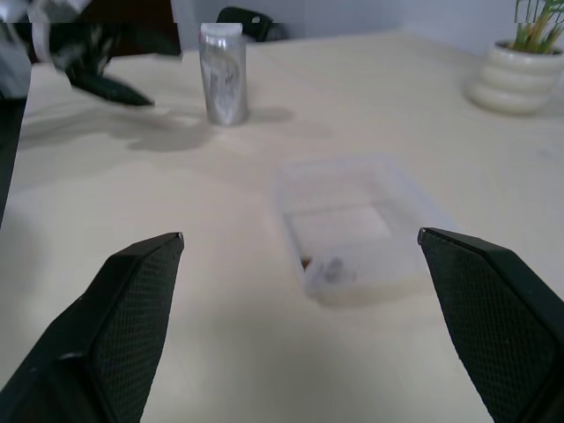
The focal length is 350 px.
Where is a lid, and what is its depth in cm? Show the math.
Location: (216, 30)
Endpoints: (201, 29), (241, 29)
Span in pixels = 241 − 201 = 40 px
True span ≈ 4.3 cm
Depth = focal length × true span / span in pixels = 350 × 4.3 / 40 = 37.6 cm
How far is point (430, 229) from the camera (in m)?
0.098
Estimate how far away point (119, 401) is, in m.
0.061
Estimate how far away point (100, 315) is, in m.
0.060
